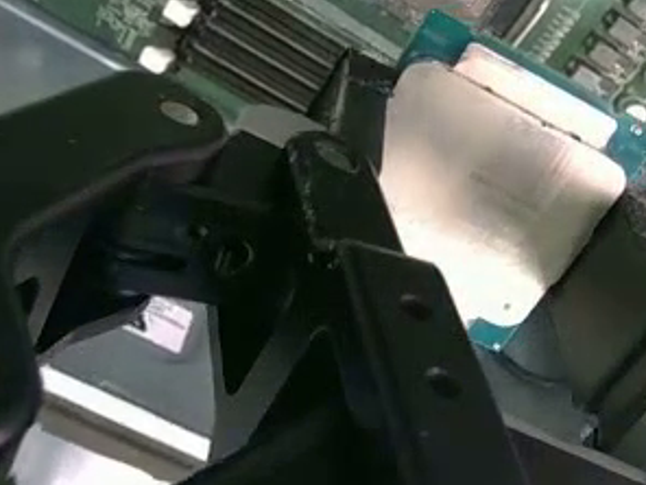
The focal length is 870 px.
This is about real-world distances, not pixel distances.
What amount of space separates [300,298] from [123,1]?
236mm

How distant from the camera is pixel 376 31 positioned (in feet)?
0.974

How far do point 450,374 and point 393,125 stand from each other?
0.066 meters

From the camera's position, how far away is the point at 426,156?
0.143m

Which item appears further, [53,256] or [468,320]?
[468,320]

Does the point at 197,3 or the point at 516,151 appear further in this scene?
the point at 197,3

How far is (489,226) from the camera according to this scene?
0.487ft

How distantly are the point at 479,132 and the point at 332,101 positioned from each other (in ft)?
0.080

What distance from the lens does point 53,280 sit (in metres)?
0.096

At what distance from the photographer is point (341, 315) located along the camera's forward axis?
88mm

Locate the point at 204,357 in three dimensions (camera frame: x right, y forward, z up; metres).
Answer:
(-0.031, 0.240, -0.031)

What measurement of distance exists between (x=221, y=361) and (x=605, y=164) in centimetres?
7.2

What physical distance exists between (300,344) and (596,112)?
0.231 feet

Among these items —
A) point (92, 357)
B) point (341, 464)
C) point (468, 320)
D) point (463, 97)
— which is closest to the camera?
point (341, 464)

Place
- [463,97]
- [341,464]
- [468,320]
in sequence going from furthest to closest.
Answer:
[468,320] → [463,97] → [341,464]

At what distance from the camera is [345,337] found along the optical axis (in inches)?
3.40

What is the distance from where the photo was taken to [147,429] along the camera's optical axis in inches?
8.13

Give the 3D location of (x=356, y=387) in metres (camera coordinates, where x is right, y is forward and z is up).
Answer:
(0.003, 0.082, -0.014)

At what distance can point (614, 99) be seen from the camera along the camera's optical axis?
0.302m

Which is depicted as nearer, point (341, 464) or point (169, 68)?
point (341, 464)

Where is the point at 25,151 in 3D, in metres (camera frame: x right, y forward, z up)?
(-0.030, 0.091, 0.009)

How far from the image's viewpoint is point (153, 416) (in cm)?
20.6
